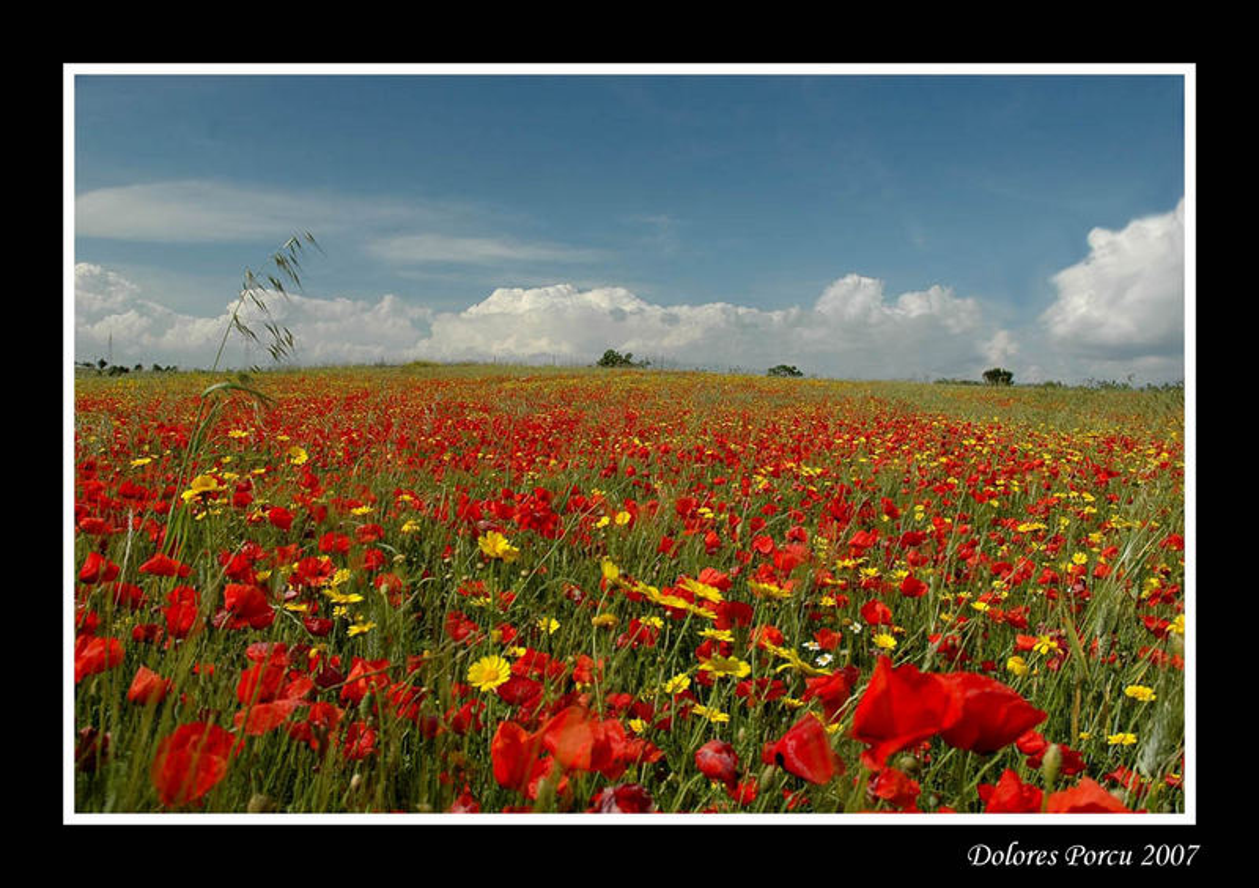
true distance the red poppy flower at (902, 710) to the spot at (177, 759) (centimeters): 36
the spot at (932, 717) distance to camera (centimeters): 37
the spot at (886, 721)–the spot at (932, 717) distance (centimeters): 2
the red poppy flower at (902, 710) depth (centimeters): 37
camera depth of the spot at (177, 759) (centimeters): 42
